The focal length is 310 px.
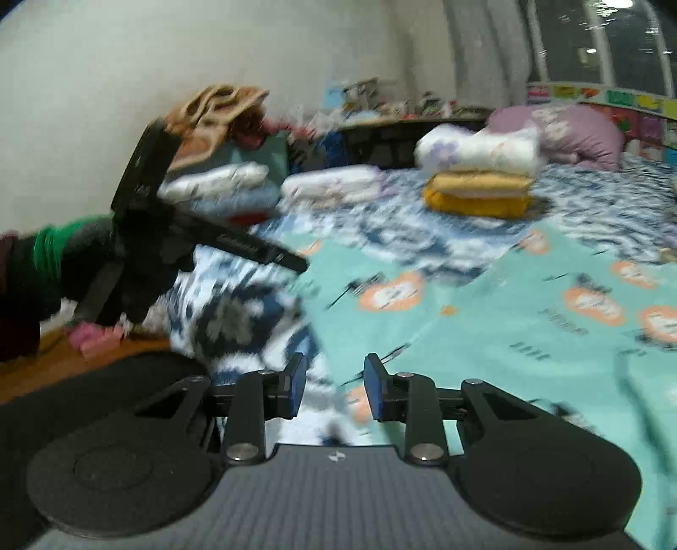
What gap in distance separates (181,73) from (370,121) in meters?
1.05

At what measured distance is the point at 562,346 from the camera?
0.19 m

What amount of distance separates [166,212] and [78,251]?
3.12 inches

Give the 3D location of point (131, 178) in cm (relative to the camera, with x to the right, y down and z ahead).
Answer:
(-14.2, -7.5, 17.8)

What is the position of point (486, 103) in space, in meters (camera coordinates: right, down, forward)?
(0.911, -1.096, 1.497)

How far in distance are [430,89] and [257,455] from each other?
8.081 ft

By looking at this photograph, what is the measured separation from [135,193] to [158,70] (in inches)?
65.36

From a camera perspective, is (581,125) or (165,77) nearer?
(581,125)

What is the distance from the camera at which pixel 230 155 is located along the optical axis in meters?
1.19

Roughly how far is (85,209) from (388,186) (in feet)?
4.91

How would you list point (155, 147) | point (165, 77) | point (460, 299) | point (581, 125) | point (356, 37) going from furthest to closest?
point (356, 37)
point (165, 77)
point (581, 125)
point (460, 299)
point (155, 147)

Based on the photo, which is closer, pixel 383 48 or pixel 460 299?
pixel 460 299

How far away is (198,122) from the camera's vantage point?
3.727 feet

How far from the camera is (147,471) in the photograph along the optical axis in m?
0.04

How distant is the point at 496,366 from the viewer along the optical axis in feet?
0.61

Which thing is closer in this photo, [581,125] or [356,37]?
[581,125]

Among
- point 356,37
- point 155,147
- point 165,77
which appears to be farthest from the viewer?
point 356,37

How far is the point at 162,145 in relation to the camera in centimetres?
18.2

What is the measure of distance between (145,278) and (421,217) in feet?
1.42

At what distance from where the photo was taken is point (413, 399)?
3.18 inches

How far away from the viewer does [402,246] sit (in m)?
0.40

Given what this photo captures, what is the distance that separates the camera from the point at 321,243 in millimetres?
451

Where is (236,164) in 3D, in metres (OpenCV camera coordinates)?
(-0.414, -0.513, 1.218)
